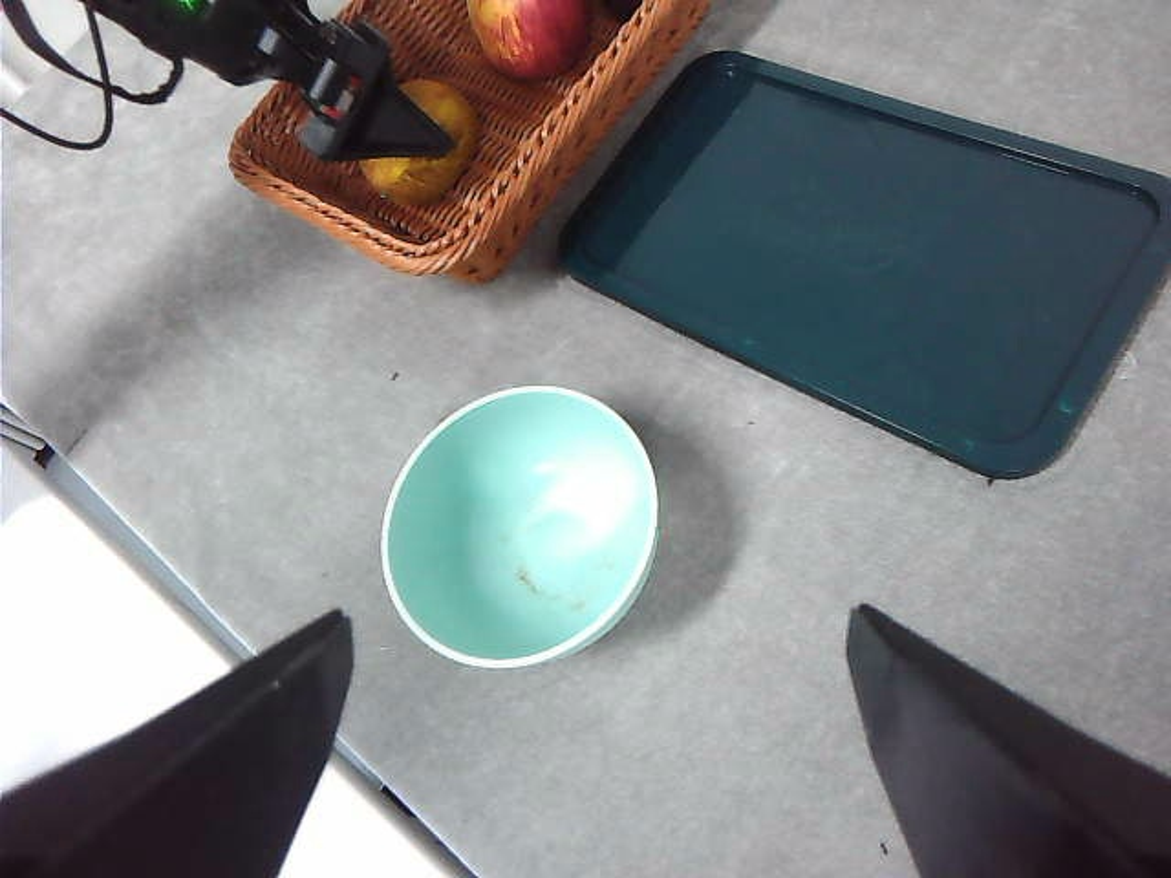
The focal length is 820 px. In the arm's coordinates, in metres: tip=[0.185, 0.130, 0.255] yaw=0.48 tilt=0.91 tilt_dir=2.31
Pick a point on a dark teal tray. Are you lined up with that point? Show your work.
Dark teal tray: pixel (928, 269)
Where the gripper would land, going straight down: (785, 789)
Gap right in the picture ≈ 0.089 m
Gap up in the picture ≈ 0.219 m
Picture right, in the arm's axes = (cos(yaw), sin(yaw)) = (cos(0.48), sin(0.48)) = (0.887, 0.462)
Picture up, in the arm's axes = (-sin(yaw), cos(yaw)) = (-0.462, 0.887)
Move = gap right × picture right + gap up × picture up = 0.089 × (0.887, 0.462) + 0.219 × (-0.462, 0.887) = (-0.022, 0.235) m
New position = tip + move = (0.185, 0.130) + (-0.022, 0.235) = (0.163, 0.365) m
Distance to move = √((-0.022)² + 0.235²) = 0.236 m
Lined up (within 0.02 m)? 0.236 ≥ 0.02, so no
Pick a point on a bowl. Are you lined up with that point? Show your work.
Bowl: pixel (522, 511)
Where the gripper would land, going straight down: (785, 789)
Gap right in the picture ≈ -0.110 m
Gap up in the picture ≈ 0.124 m
Picture right, in the arm's axes = (cos(yaw), sin(yaw)) = (cos(0.48), sin(0.48)) = (0.887, 0.462)
Picture up, in the arm's axes = (-sin(yaw), cos(yaw)) = (-0.462, 0.887)
Move = gap right × picture right + gap up × picture up = -0.110 × (0.887, 0.462) + 0.124 × (-0.462, 0.887) = (-0.155, 0.059) m
New position = tip + move = (0.185, 0.130) + (-0.155, 0.059) = (0.030, 0.189) m
Distance to move = √((-0.155)² + 0.059²) = 0.166 m
Lined up (within 0.02 m)? 0.166 ≥ 0.02, so no
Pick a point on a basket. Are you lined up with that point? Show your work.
Basket: pixel (542, 127)
Where the gripper would land, going straight down: (785, 789)
Gap right in the picture ≈ -0.079 m
Gap up in the picture ≈ 0.295 m
Picture right, in the arm's axes = (cos(yaw), sin(yaw)) = (cos(0.48), sin(0.48)) = (0.887, 0.462)
Picture up, in the arm's axes = (-sin(yaw), cos(yaw)) = (-0.462, 0.887)
Move = gap right × picture right + gap up × picture up = -0.079 × (0.887, 0.462) + 0.295 × (-0.462, 0.887) = (-0.206, 0.225) m
New position = tip + move = (0.185, 0.130) + (-0.206, 0.225) = (-0.021, 0.355) m
Distance to move = √((-0.206)² + 0.225²) = 0.305 m
Lined up (within 0.02 m)? 0.305 ≥ 0.02, so no
